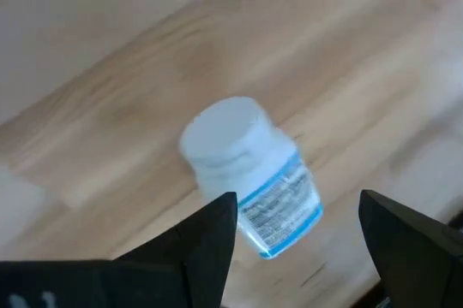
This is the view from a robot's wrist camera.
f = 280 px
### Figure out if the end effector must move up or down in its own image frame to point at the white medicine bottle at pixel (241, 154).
up

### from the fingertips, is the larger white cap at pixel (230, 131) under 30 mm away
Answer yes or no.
No

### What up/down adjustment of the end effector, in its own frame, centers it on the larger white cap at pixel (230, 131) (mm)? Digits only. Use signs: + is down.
-23

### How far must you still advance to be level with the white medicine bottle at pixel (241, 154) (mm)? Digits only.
16

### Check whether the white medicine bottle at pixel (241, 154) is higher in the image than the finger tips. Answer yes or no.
Yes

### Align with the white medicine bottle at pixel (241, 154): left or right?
left

